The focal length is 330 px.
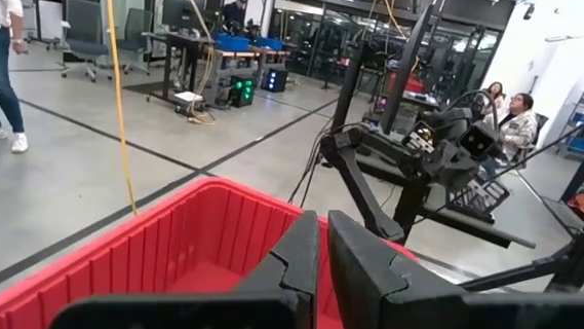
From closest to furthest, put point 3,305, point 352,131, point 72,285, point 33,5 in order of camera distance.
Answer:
1. point 3,305
2. point 72,285
3. point 352,131
4. point 33,5

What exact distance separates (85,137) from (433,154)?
3.397 metres

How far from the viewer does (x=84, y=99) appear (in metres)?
4.031

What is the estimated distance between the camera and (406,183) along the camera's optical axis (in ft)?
3.770

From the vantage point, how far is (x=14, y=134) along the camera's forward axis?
262.5 cm

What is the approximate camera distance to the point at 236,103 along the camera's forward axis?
17.541ft

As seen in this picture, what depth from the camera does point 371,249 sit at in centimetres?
7.7

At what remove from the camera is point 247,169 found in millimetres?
3359

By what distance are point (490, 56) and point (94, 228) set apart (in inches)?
209.16

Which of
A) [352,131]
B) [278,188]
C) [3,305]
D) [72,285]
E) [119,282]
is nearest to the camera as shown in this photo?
[3,305]

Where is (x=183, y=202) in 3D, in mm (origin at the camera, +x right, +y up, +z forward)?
(-196, -67, 597)

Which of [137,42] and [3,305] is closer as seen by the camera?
[3,305]

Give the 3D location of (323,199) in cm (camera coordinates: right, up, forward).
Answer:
(29.7, -33.1, 312.5)

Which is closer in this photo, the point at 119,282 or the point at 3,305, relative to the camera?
the point at 3,305

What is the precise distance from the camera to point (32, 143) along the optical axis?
280.0cm

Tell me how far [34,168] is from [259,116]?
9.966 feet

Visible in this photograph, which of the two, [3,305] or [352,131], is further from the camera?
[352,131]

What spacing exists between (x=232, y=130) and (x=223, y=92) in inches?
44.49

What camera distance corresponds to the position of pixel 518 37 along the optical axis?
4.544m

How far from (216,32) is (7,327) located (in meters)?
4.929

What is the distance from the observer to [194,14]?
4.279 meters

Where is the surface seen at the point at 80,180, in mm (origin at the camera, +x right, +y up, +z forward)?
(-1589, -119, 2474)

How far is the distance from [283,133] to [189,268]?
3.957 meters
